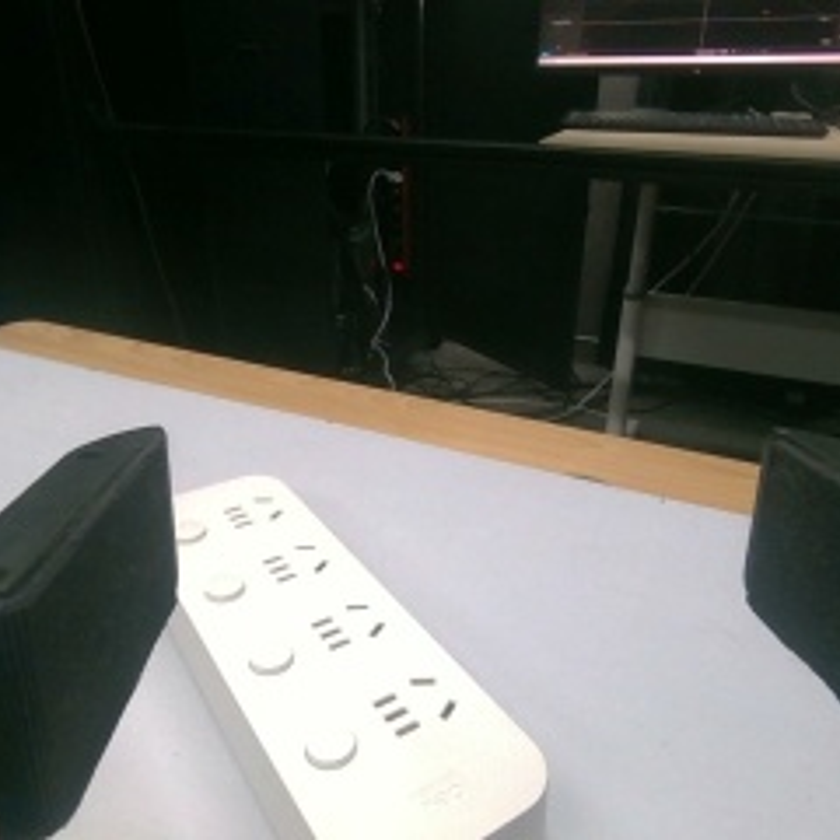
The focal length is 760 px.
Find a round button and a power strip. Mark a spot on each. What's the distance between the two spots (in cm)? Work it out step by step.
Round button: pixel (334, 743), depth ≈ 21.9 cm
Power strip: pixel (379, 750), depth ≈ 21.9 cm
Offset in the image plane ≈ 1.3 cm
Depth offset = 21.9 - 21.9 = 0.0 cm
Straight-line distance = sqrt(offset in the image plane^2 + depth offset^2) = sqrt(1.3^2 + 0.0^2) = 1.3 cm
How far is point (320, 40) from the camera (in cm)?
146.5
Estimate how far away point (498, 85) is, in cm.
193.6
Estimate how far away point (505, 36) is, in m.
1.886
